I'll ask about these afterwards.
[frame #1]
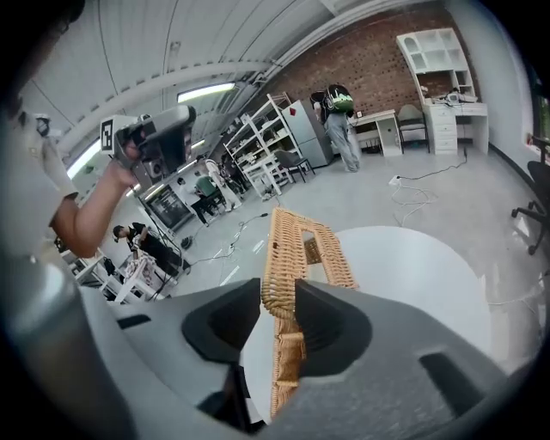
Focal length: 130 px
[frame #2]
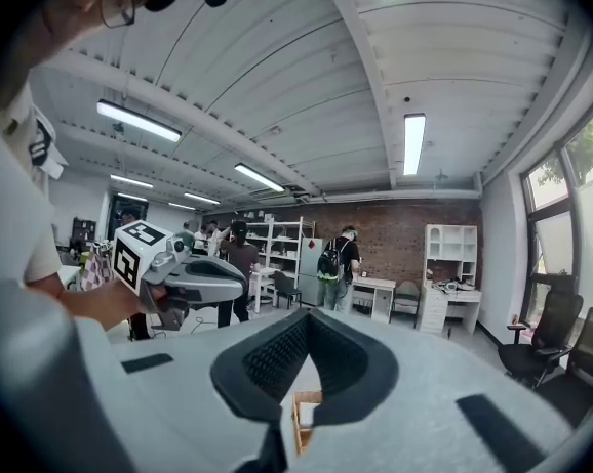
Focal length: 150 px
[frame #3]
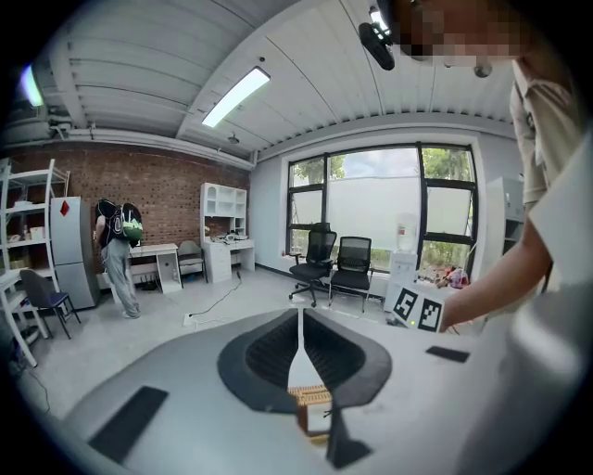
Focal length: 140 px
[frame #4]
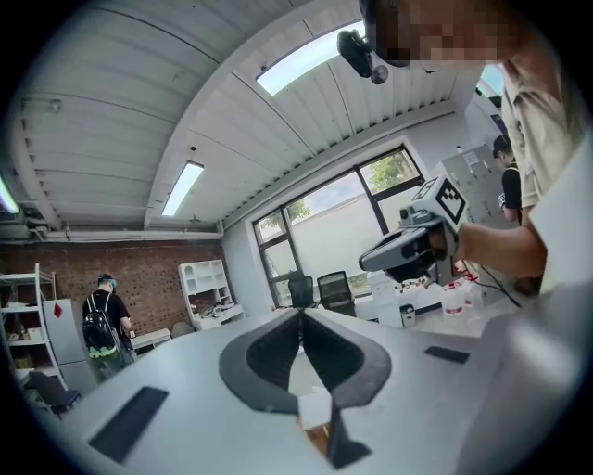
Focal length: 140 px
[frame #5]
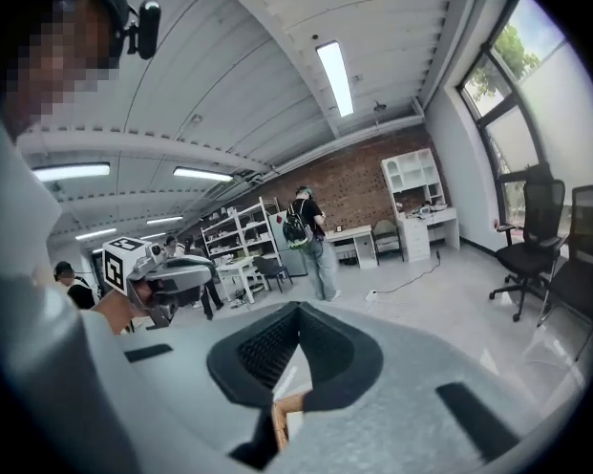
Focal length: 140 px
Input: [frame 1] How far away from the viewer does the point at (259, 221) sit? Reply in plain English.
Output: The distance between the lens and the point at (259, 221) is 2.27 m.
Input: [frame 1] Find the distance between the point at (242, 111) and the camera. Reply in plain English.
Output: The depth of the point at (242, 111) is 3.59 m.
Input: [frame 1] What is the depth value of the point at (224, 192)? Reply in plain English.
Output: Judging by eye, the point at (224, 192) is 3.39 m from the camera.
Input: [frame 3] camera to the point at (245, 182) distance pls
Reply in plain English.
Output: The point at (245, 182) sits 3.34 m from the camera.
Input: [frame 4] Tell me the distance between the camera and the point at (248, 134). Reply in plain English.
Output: The depth of the point at (248, 134) is 1.41 m.
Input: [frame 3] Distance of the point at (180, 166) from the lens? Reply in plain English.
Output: The point at (180, 166) has a depth from the camera of 2.07 m.
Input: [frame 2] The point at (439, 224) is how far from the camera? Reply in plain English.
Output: Looking through the camera, the point at (439, 224) is about 2.40 m away.
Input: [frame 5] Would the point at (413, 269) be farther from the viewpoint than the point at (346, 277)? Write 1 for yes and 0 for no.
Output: 0
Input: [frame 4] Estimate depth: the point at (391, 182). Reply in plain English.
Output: In camera coordinates, the point at (391, 182) has a depth of 2.04 m.
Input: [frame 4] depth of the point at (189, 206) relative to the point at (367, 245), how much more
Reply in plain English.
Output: The offset in depth of the point at (189, 206) relative to the point at (367, 245) is 0.56 m.
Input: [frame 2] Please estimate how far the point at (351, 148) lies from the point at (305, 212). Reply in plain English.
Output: In the real scene, the point at (351, 148) and the point at (305, 212) are separated by 2.42 m, point to point.
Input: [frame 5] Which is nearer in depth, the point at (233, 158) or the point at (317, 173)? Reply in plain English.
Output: Comparing how far the point at (233, 158) and the point at (317, 173) are from the camera, the nearer is the point at (233, 158).
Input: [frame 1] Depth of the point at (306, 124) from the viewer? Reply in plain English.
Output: In camera coordinates, the point at (306, 124) has a depth of 2.33 m.
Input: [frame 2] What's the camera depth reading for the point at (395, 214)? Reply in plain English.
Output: The point at (395, 214) has a depth from the camera of 2.97 m.
